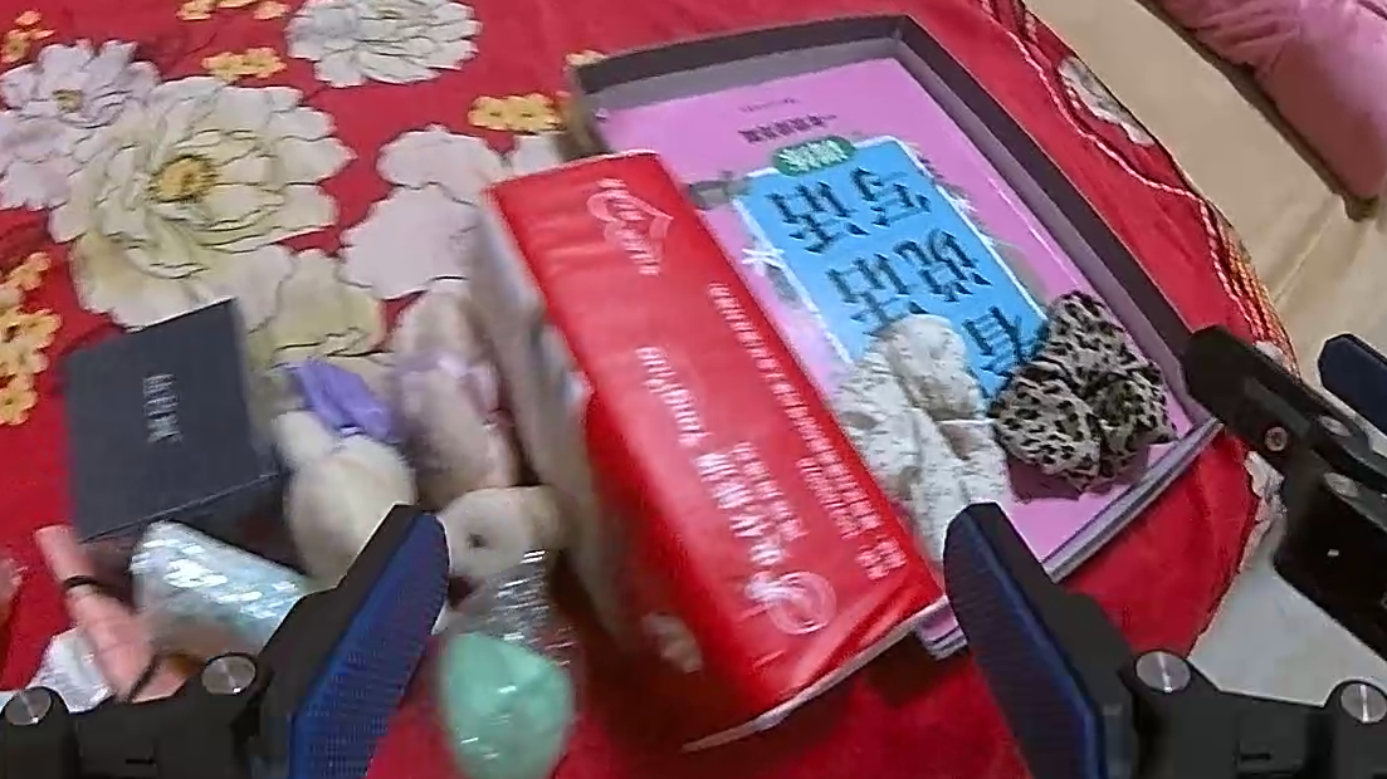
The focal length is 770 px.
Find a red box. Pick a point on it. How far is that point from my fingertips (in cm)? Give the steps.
Where the fingertips would meet: at (700, 509), depth ≈ 13.1 cm
Red box: at (741, 549), depth ≈ 18.8 cm
Forward = object depth - fingertip depth = 18.8 - 13.1 = 5.7 cm
Right of the fingertips ≈ 1.0 cm
Down from the fingertips ≈ 2.6 cm
Distance = √(forward² + right² + down²) = √(5.7² + 1.0² + 2.6²) = 6.3 cm
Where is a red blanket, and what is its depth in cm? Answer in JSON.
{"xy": [307, 55], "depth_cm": 37.6}
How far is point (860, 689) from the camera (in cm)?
24.9
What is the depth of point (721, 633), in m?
0.18
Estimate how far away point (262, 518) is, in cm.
19.9
